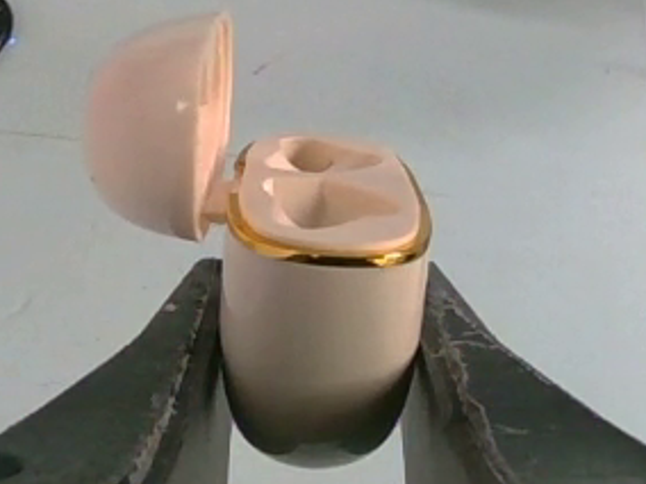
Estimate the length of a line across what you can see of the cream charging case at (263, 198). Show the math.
Real span ≈ 4.9 cm
Edges: (160, 25), (395, 417)
Span in pixels = √((395 − 160)² + (417 − 25)²) = 457 px
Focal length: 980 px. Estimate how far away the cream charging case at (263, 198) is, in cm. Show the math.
Depth = focal length × real span / span in pixels = 980 × 4.9 / 457 = 10.5 cm
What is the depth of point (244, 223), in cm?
10.1
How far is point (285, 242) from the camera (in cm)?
9.9
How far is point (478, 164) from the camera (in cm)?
39.3
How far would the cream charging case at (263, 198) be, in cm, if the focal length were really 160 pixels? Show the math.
Depth = focal length × real span / span in pixels = 160 × 4.9 / 457 = 1.7 cm
